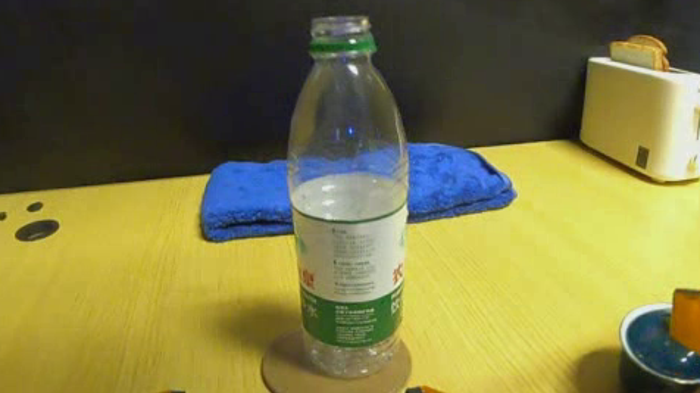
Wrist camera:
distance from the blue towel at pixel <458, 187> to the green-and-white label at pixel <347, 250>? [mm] Around 302 millimeters, point to point.
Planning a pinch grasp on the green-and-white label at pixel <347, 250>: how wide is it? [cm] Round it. Around 5 centimeters across.
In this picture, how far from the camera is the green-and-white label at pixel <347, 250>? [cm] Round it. It's about 23 centimeters away.
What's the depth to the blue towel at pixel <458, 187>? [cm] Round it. Roughly 49 centimeters.
